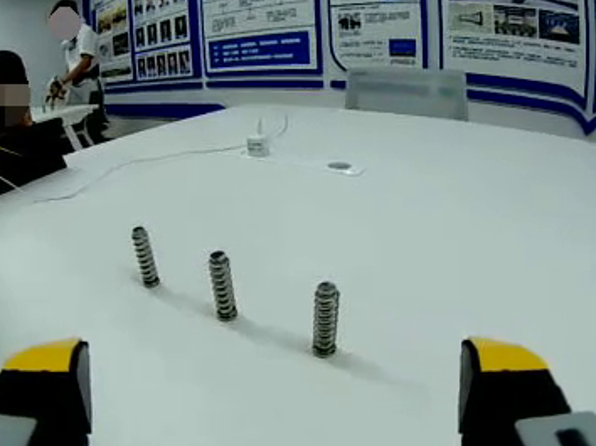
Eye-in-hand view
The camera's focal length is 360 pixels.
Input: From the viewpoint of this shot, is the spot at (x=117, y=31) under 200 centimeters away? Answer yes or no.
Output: no
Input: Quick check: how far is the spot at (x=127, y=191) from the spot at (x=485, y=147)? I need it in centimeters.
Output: 73.3 centimeters
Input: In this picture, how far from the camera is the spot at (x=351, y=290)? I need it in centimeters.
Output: 30.6 centimeters
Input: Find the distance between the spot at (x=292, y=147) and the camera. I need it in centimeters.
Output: 73.1 centimeters
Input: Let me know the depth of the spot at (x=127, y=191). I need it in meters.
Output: 0.538 meters
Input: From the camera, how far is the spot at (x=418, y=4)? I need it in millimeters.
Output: 1777 millimeters
